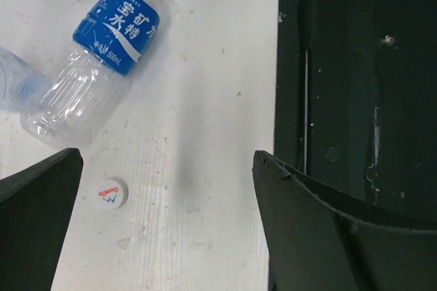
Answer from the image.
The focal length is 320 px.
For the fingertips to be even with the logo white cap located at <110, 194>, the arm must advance 7 cm.
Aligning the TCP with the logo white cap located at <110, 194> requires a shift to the left.
